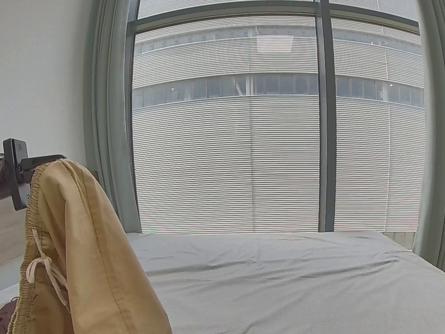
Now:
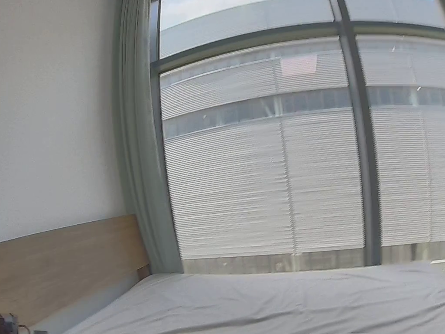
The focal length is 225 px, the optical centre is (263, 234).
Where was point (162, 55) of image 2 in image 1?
[140, 16]
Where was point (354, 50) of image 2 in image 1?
[328, 38]
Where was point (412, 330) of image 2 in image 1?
[357, 278]
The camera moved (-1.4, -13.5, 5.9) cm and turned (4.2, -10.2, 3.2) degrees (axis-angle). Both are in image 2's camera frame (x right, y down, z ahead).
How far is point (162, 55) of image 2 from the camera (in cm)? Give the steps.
Same point in image 1: (140, 16)
Lens distortion: too large to triangulate
Depth by eye ≈ 144.6 cm
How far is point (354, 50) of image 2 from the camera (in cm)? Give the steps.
Same point in image 1: (328, 38)
Lens distortion: too large to triangulate
Depth by eye ≈ 109.7 cm
